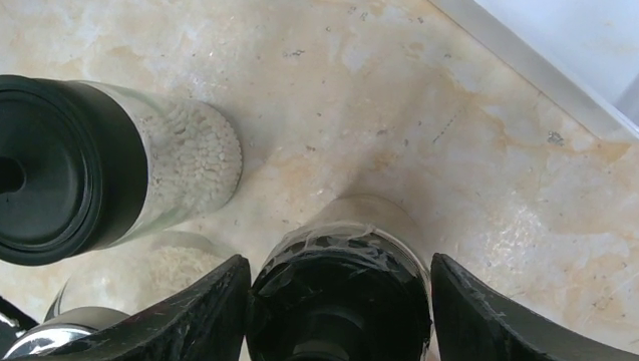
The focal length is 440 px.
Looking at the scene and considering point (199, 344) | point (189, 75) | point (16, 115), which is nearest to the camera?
point (199, 344)

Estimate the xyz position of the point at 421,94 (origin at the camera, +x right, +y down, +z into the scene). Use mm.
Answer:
(52, -44, 220)

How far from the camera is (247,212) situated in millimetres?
247

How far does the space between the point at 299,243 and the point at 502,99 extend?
13.7 centimetres

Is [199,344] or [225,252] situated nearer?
[199,344]

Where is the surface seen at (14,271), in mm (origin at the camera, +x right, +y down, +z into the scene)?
(-193, 58, 287)

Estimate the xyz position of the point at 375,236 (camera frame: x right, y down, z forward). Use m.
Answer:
(0.018, 0.018, 0.137)

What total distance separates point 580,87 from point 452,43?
0.066 meters

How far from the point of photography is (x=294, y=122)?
9.32 inches

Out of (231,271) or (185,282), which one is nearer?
(231,271)

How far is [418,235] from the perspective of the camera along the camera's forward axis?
221 mm

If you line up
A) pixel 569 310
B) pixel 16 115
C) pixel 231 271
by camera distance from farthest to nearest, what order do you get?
pixel 569 310, pixel 16 115, pixel 231 271

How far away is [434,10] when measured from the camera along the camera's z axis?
215 mm

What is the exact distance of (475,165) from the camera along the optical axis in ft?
0.712

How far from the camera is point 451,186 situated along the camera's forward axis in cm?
22.1

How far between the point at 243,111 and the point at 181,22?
0.059 metres

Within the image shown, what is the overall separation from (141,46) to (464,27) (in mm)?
175

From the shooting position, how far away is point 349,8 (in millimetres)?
225

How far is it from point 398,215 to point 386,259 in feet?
0.292

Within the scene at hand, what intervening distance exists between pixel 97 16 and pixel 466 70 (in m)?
0.205

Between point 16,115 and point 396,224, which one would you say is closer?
point 16,115

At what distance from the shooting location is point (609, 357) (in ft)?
0.202

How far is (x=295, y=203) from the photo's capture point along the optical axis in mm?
241
